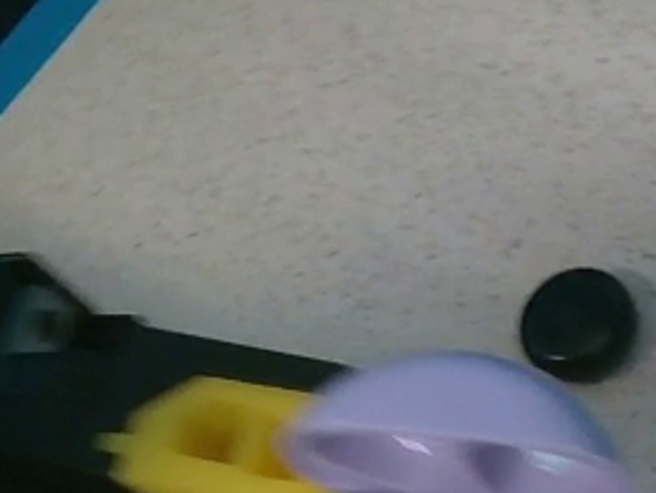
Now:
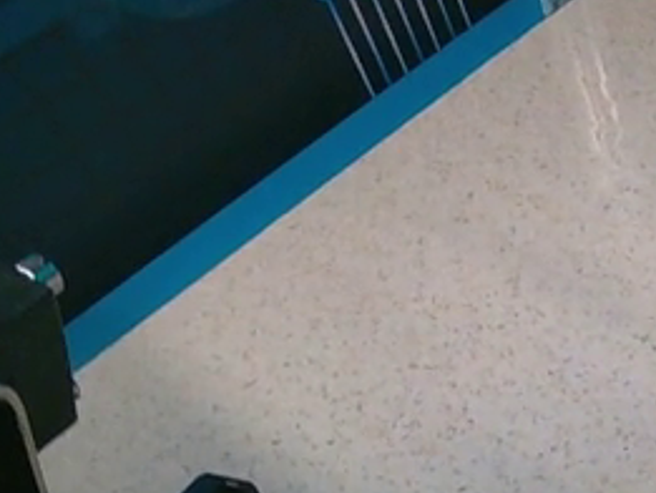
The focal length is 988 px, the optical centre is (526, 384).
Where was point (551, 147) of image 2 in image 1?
out of view
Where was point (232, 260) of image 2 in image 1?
[50, 65]
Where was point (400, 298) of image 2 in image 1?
[235, 71]
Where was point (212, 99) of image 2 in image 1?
out of view
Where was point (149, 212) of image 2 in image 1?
out of view
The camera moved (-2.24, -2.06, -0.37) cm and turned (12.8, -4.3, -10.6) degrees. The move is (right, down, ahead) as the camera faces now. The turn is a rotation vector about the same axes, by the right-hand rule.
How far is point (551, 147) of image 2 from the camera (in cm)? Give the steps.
In image 1: out of view, so can't triangulate
Estimated depth ≈ 67.3 cm
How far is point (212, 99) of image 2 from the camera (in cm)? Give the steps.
In image 1: out of view, so can't triangulate
Estimated depth ≈ 72.6 cm
